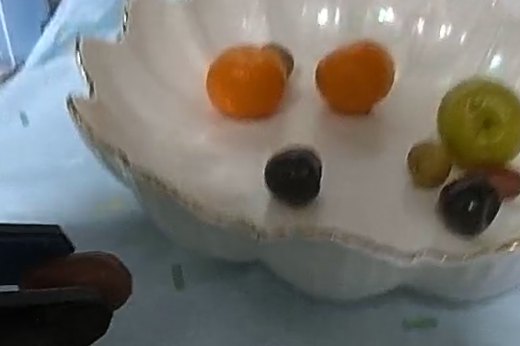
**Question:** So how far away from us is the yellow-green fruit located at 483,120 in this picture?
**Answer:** approx. 261 mm

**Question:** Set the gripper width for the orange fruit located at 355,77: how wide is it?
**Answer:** approx. 45 mm

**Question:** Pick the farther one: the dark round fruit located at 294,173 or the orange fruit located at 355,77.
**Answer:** the orange fruit

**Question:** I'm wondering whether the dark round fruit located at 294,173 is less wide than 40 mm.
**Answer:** yes

